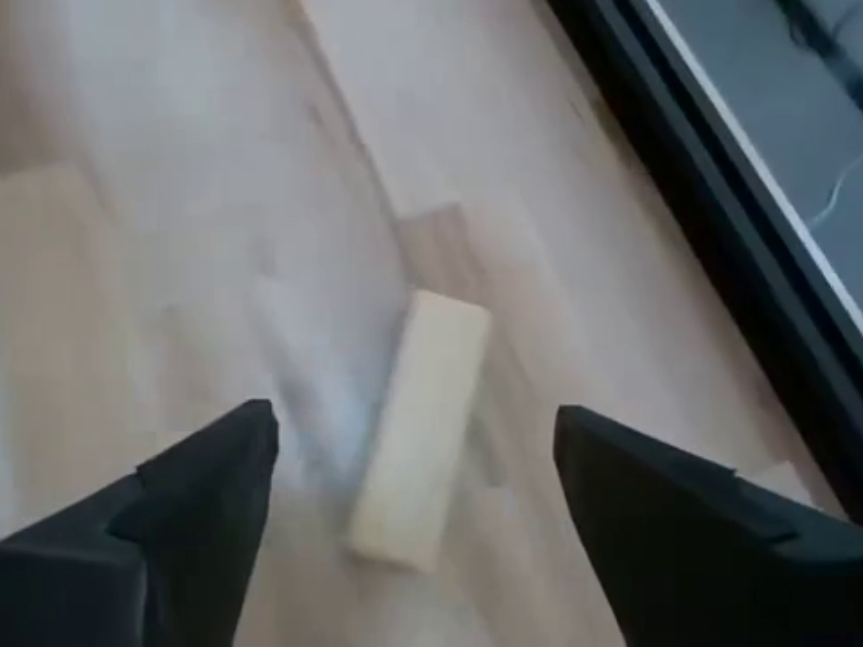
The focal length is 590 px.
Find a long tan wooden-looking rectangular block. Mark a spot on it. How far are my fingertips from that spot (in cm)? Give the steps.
Where the fingertips would meet: pixel (424, 426), depth: about 10.9 cm
Long tan wooden-looking rectangular block: pixel (407, 487), depth: about 16.0 cm
Ahead = object depth - fingertip depth = 16.0 - 10.9 = 5.1 cm
Right of the fingertips: about 0.0 cm
Down from the fingertips: about 2.5 cm
Distance = sqrt(ahead^2 + right^2 + down^2) = sqrt(5.1^2 + 0.0^2 + 2.5^2) = 5.7 cm
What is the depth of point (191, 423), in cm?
17.0
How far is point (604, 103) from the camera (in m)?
0.218
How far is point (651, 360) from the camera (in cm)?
18.6
